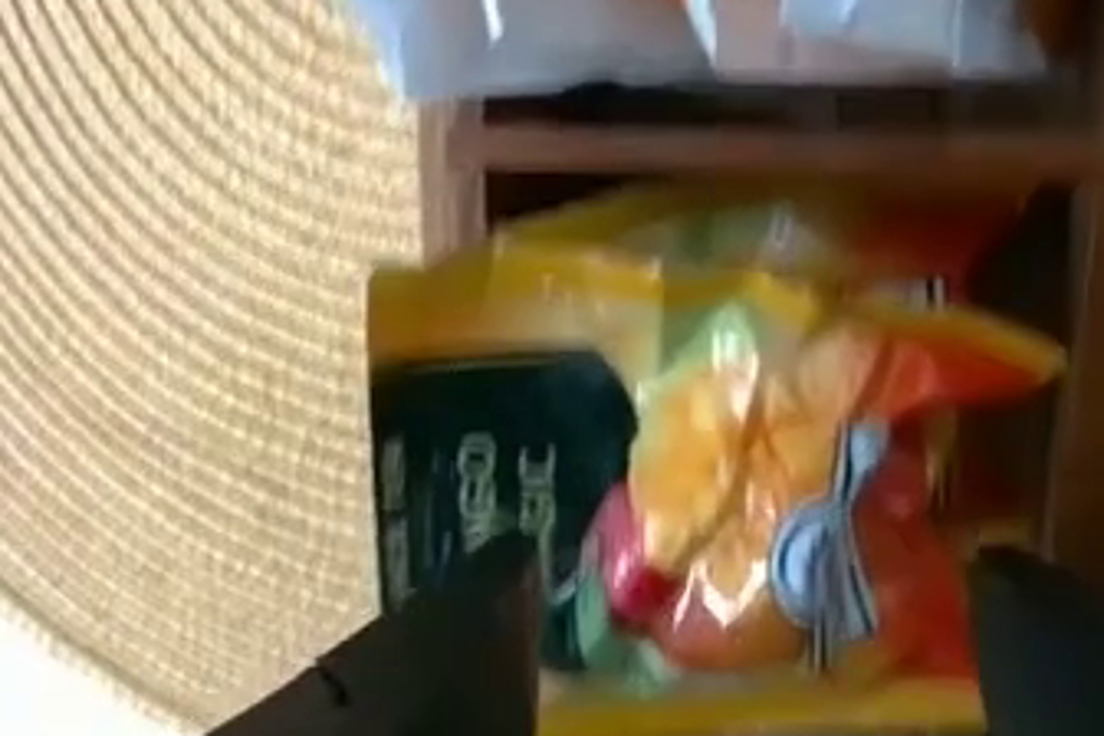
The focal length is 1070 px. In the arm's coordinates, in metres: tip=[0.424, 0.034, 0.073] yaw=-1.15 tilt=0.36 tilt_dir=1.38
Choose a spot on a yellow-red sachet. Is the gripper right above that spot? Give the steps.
Yellow-red sachet: pixel (744, 510)
Where the gripper would land: (793, 556)
Error right in the image ~ -0.006 m
Error up in the image ~ 0.005 m
Image right, in the arm's axes = (cos(yaw), sin(yaw)) = (cos(-1.15), sin(-1.15)) = (0.408, -0.913)
Image up, in the arm's axes = (-sin(yaw), cos(yaw)) = (0.913, 0.408)
Move = error right * image right + error up * image up = -0.006 * (0.408, -0.913) + 0.005 * (0.913, 0.408) = (0.002, 0.008) m
Goal = tip + move = (0.424, 0.034) + (0.002, 0.008) = (0.426, 0.042) m
Length of the move = sqrt(0.002**2 + 0.008**2) = 0.008 m
Lined up (within 0.02 m)? 0.008 < 0.02, so yes
